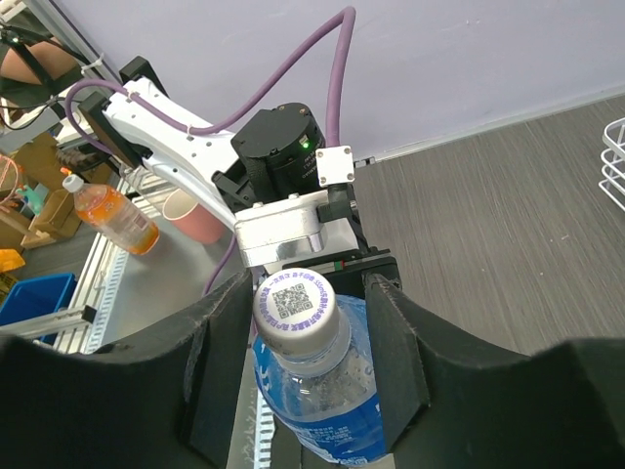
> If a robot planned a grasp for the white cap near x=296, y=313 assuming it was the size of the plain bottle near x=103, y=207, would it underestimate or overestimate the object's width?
Overestimate
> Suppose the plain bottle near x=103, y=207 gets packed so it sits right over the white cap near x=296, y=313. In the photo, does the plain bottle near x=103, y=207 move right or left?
Right
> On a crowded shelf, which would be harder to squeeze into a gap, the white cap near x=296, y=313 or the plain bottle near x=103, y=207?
The plain bottle
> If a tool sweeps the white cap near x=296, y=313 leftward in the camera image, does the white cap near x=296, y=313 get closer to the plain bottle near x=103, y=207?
Yes
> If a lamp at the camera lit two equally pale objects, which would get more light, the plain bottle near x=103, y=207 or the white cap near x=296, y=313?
The white cap
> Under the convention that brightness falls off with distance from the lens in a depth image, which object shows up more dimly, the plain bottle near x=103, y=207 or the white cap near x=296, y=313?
The plain bottle
